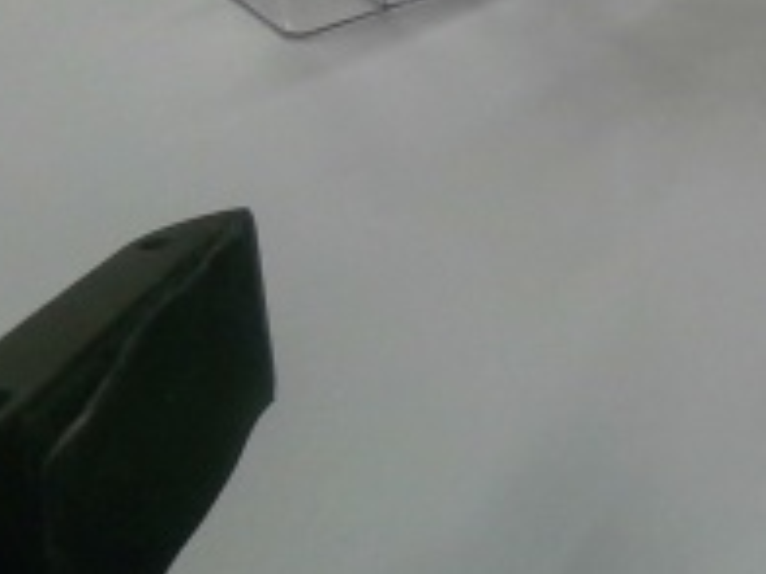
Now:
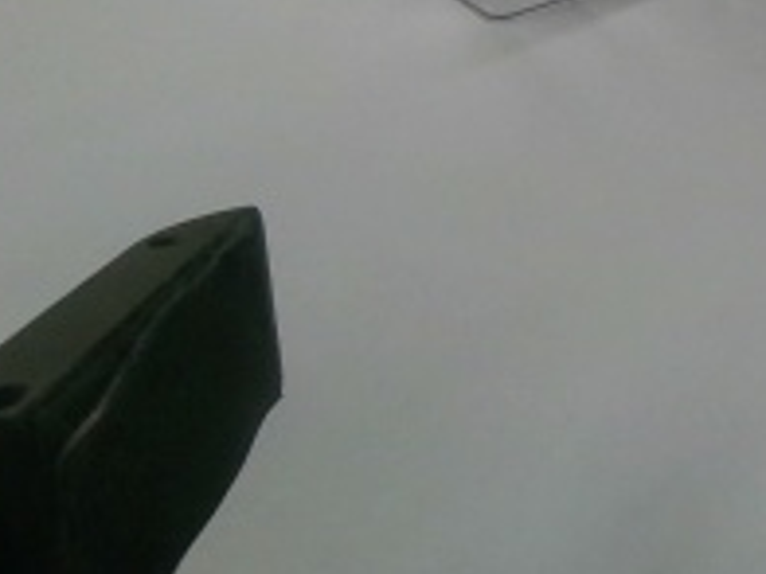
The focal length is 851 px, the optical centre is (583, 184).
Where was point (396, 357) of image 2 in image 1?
hidden
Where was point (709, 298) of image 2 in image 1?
[522, 371]
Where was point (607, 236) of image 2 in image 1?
[410, 299]
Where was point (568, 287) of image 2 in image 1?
[360, 366]
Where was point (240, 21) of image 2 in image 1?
out of view
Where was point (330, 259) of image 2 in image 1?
hidden
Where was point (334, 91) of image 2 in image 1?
[93, 126]
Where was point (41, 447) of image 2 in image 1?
on the gripper
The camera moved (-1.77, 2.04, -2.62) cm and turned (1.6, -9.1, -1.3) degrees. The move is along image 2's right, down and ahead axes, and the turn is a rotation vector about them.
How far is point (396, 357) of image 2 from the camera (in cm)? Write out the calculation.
In image 1: hidden, so can't triangulate
Estimated depth: about 21.4 cm
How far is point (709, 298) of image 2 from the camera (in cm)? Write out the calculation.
In image 1: (522, 371)
Lens distortion: small
Corrected for the turn = (522, 371) rotated by (-1.6, 9.1, 1.3) degrees = (653, 396)
Parallax in y = 396 - 298 = 98 px
Pixels from centre = 396 - 184 = 212 px
Depth = (focal length * move down - pixels from centre * move ahead) / parallax = (851 * 2.04 - 212 * (-2.62)) / 98 = (1736.04 - (-555.44)) / 98 = 2291.48 / 98 = 23.4 cm
